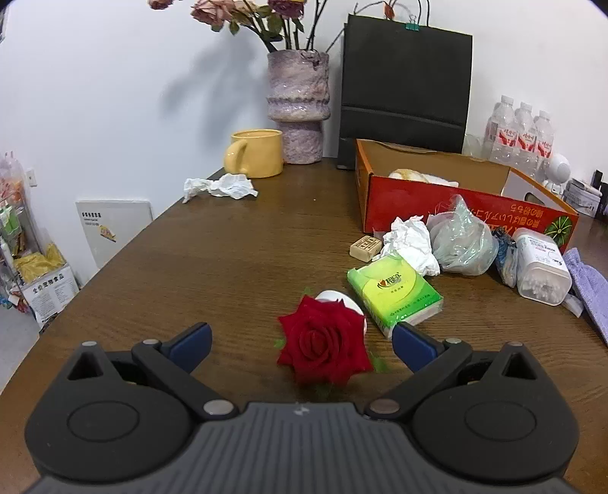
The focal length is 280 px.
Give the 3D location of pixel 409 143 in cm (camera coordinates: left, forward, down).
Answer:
(-21.4, 50.7, -22.2)

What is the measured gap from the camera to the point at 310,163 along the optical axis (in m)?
0.579

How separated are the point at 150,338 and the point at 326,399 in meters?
0.138

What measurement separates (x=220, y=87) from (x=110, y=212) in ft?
2.021

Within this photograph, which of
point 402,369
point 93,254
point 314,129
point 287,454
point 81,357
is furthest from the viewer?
point 93,254

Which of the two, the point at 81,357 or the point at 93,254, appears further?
the point at 93,254

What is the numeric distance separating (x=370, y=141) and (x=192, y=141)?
1.602ft

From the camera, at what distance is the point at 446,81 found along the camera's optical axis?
1.382ft

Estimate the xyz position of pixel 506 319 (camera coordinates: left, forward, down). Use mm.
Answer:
(-184, 203, 58)

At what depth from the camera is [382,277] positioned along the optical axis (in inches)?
8.58

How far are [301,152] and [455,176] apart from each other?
31.4 cm

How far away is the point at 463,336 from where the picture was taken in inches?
7.55

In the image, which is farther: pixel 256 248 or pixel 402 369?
pixel 256 248

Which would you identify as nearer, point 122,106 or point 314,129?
point 314,129

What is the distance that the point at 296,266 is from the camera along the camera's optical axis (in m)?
0.272

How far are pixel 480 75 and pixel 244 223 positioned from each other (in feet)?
2.111

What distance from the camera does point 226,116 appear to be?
0.646 m

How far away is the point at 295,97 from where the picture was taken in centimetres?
48.2

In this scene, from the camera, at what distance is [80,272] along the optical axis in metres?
1.081

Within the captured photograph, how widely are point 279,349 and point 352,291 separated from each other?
86mm

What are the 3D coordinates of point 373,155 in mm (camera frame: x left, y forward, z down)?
(-129, 483, -181)

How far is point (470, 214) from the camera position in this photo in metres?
0.237

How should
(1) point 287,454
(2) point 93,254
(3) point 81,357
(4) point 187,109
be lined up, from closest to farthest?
(1) point 287,454, (3) point 81,357, (4) point 187,109, (2) point 93,254
